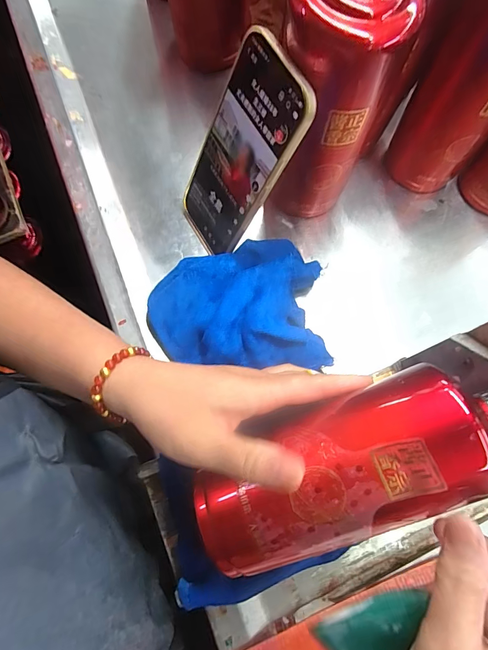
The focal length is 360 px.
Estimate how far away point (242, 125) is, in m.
0.284
